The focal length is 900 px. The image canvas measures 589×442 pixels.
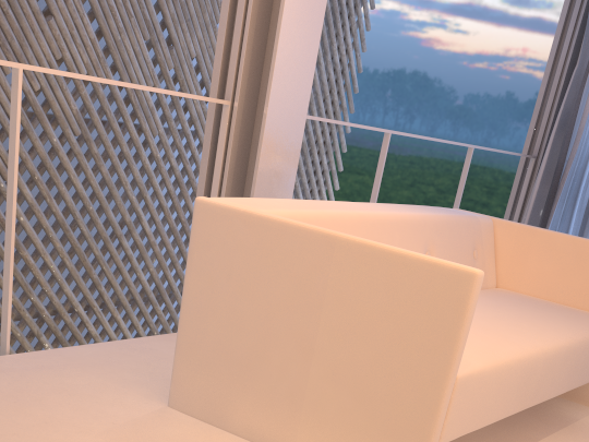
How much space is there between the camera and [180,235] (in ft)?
15.8

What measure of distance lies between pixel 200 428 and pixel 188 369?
0.11 meters

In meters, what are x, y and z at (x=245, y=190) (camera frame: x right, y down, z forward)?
(-0.11, -0.06, 2.18)

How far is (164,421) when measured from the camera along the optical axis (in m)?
1.47

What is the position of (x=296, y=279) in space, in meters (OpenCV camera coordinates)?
(0.00, 0.09, 1.41)

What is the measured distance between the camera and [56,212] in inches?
152

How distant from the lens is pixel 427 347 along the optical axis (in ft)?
4.21

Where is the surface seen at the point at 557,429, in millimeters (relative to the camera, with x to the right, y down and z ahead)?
(550, 414, 1862)

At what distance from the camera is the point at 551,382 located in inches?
65.6

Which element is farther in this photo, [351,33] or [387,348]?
[351,33]

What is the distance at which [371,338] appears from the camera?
133 cm

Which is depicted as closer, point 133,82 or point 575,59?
point 575,59

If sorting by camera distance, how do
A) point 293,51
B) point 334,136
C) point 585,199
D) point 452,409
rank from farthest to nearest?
point 334,136 → point 585,199 → point 293,51 → point 452,409

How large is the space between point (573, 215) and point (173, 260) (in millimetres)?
1972

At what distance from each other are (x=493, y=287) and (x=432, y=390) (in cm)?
98

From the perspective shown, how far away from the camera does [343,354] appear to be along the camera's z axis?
1.36m

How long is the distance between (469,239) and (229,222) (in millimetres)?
807

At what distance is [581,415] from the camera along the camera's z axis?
2.01 metres

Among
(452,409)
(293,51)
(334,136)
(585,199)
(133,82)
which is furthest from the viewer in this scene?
(334,136)

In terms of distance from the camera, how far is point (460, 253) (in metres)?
2.07

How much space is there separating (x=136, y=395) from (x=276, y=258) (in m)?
0.38

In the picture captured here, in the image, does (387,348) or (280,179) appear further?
(280,179)

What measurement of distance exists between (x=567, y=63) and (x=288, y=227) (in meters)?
2.47
